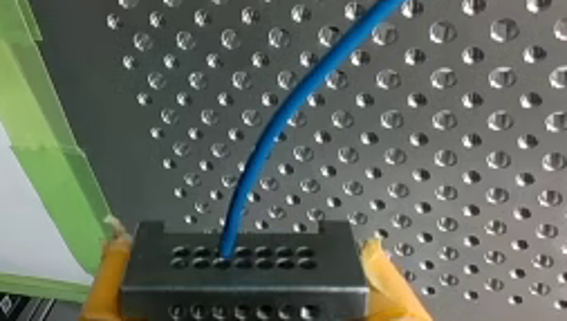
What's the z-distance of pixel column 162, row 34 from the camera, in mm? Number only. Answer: 278
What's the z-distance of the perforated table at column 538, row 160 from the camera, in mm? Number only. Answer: 276
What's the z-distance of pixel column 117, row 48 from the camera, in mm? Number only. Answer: 289
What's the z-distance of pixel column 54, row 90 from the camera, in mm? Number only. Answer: 317
